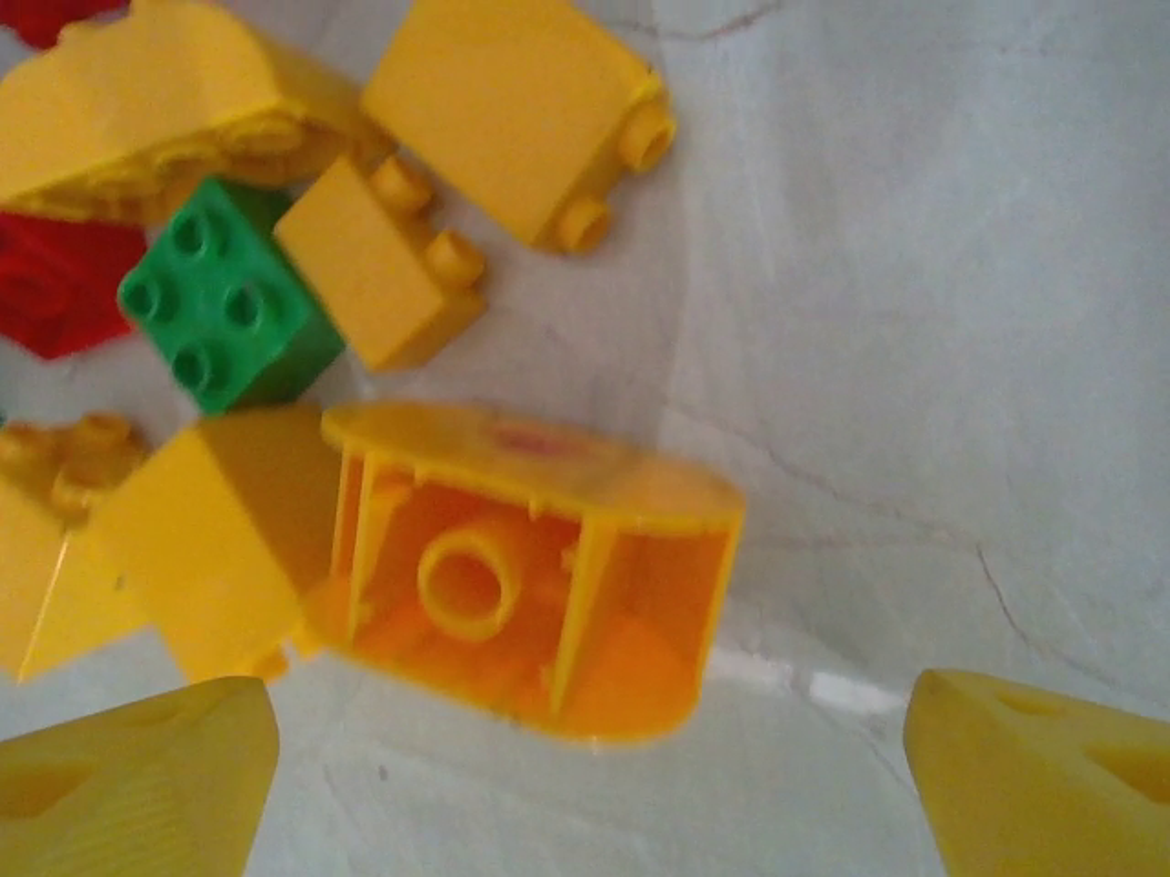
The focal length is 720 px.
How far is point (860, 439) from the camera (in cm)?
11.3
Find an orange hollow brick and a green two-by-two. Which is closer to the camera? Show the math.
Orange hollow brick: at (531, 585), depth ≈ 9.8 cm
Green two-by-two: at (229, 311), depth ≈ 12.1 cm
Depths: 9.8 < 12.1
Answer: orange hollow brick
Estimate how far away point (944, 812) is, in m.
0.085
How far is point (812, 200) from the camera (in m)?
0.110
